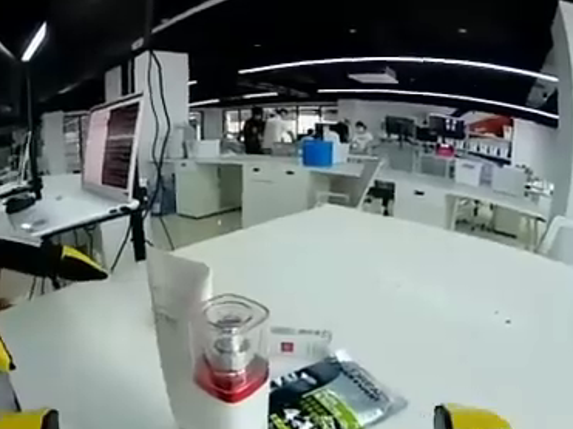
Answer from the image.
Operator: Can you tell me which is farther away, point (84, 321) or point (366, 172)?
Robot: point (366, 172)
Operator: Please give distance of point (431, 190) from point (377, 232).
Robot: around 1.52 m
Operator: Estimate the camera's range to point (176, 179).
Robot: around 3.87 m
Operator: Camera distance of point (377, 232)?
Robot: around 0.95 m
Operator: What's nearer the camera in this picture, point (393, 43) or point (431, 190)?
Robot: point (431, 190)
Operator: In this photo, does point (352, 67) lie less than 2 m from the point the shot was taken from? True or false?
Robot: false
